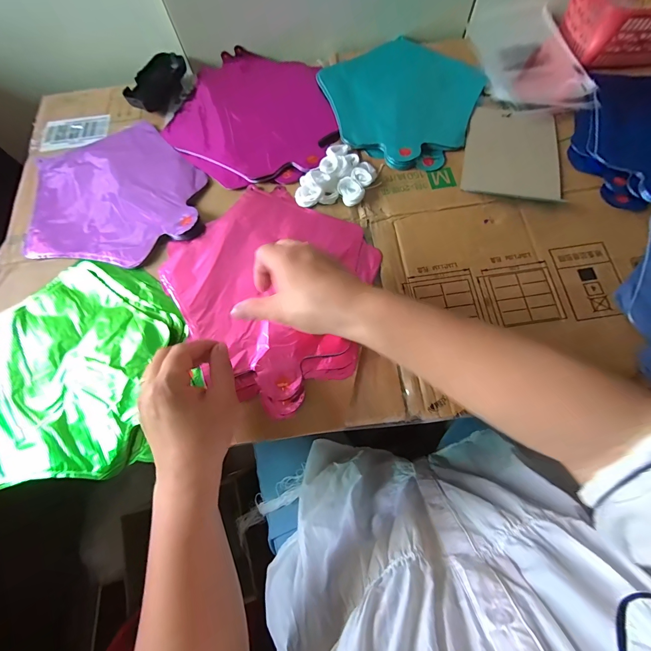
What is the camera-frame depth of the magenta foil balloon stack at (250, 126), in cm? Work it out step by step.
Edge pixels: (315, 66), (225, 188)
Real size across the line of sight ≈ 22.2 cm
Apparent size = sqrt((315 - 225)^2 + (188 - 66)^2) = 152 px
Focal length ≈ 310 px
Depth = focal length * real size / apparent size = 310 * 22.2 / 152 = 45.3 cm
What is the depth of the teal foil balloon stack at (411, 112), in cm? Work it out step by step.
Edge pixels: (317, 84), (486, 84)
Real size across the line of sight ≈ 24.6 cm
Apparent size = 486 - 317 = 169 px
Depth = focal length * real size / apparent size = 310 * 24.6 / 169 = 45.1 cm
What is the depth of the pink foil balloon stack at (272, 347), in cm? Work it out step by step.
Edge pixels: (233, 205), (351, 375)
Real size across the line of sight ≈ 24.5 cm
Apparent size = sqrt((351 - 233)^2 + (375 - 205)^2) = 207 px
Depth = focal length * real size / apparent size = 310 * 24.5 / 207 = 36.7 cm
